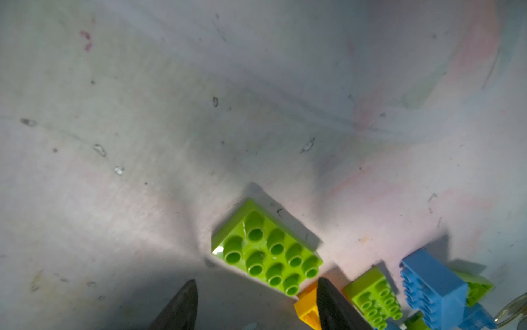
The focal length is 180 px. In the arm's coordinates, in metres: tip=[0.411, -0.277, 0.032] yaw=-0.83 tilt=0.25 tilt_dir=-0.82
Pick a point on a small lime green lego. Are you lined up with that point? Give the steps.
Small lime green lego: at (253, 243)
Going straight down, the gripper lands at: (253, 276)
Gap right in the picture ≈ 0.001 m
Gap up in the picture ≈ 0.019 m
Picture right, in the arm's axes = (cos(yaw), sin(yaw)) = (cos(-0.83), sin(-0.83)) = (0.675, -0.738)
Picture up, in the arm's axes = (-sin(yaw), cos(yaw)) = (0.738, 0.675)
Move = gap right · picture right + gap up · picture up = 0.001 · (0.675, -0.738) + 0.019 · (0.738, 0.675) = (0.015, 0.012) m
New position = tip + move = (0.411, -0.277) + (0.015, 0.012) = (0.426, -0.265) m
Distance to move = √(0.015² + 0.012²) = 0.019 m
Lined up (within 0.02 m)? 0.019 < 0.02, so yes
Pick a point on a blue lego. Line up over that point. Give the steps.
Blue lego: at (436, 290)
Going straight down, the gripper lands at: (253, 276)
Gap right in the picture ≈ 0.127 m
Gap up in the picture ≈ -0.033 m
Picture right, in the arm's axes = (cos(yaw), sin(yaw)) = (cos(-0.83), sin(-0.83)) = (0.675, -0.738)
Picture up, in the arm's axes = (-sin(yaw), cos(yaw)) = (0.738, 0.675)
Move = gap right · picture right + gap up · picture up = 0.127 · (0.675, -0.738) + (-0.033) · (0.738, 0.675) = (0.061, -0.116) m
New position = tip + move = (0.411, -0.277) + (0.061, -0.116) = (0.472, -0.393) m
Distance to move = √(0.061² + (-0.116)²) = 0.131 m
Lined up already (within 0.02 m)? 0.131 ≥ 0.02, so no
